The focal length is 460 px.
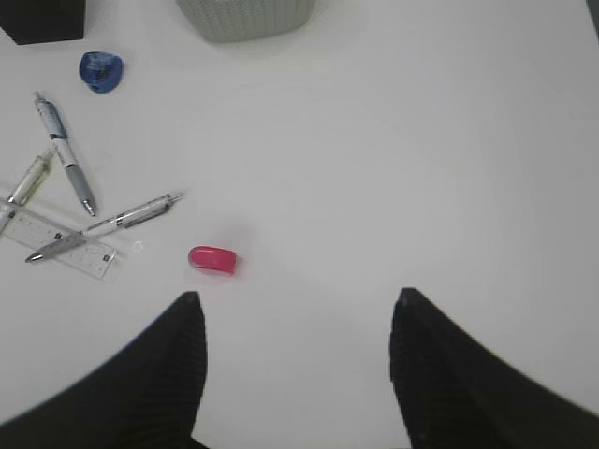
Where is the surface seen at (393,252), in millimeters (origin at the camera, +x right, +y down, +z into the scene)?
(83, 41, 413)

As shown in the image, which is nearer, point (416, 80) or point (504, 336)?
point (504, 336)

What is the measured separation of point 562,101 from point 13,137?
0.540 m

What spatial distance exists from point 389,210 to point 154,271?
221mm

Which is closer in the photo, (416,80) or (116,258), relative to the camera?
(116,258)

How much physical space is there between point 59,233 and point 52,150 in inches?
3.51

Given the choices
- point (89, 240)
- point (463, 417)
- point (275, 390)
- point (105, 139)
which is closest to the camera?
point (463, 417)

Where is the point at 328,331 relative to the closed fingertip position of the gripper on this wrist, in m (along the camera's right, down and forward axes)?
(0.025, 0.082, 0.274)

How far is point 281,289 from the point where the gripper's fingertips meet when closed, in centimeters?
29.0

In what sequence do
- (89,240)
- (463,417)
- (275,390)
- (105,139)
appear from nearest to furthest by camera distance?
(463,417)
(275,390)
(89,240)
(105,139)

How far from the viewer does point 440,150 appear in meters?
0.441

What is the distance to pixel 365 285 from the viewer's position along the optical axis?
40.6 centimetres

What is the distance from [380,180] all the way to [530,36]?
0.734 ft

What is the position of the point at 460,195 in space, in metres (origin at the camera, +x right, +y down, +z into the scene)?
(0.148, -0.011, 0.427)

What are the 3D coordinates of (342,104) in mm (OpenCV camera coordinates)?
(41, -103, 458)

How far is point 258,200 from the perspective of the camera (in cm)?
43.1

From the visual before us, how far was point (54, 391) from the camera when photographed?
38.9 cm

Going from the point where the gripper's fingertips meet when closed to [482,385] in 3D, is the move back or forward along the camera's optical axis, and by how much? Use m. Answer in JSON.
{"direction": "back", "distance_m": 0.046}

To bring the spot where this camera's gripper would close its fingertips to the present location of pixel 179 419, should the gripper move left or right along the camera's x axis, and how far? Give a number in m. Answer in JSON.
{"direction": "left", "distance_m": 0.024}

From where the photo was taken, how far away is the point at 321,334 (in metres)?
0.395

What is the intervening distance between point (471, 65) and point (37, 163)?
434mm

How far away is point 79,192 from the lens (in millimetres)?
428

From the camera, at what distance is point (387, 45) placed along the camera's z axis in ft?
1.568

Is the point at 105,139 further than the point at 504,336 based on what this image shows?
Yes

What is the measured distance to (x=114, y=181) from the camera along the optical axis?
0.441 m

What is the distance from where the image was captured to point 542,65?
0.466 metres

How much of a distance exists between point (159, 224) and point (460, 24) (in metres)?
0.366
